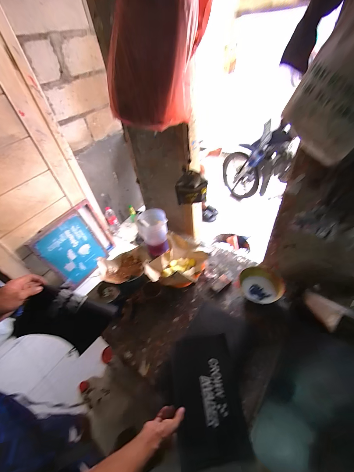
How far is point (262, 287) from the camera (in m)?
0.77
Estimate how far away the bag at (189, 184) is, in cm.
84.7
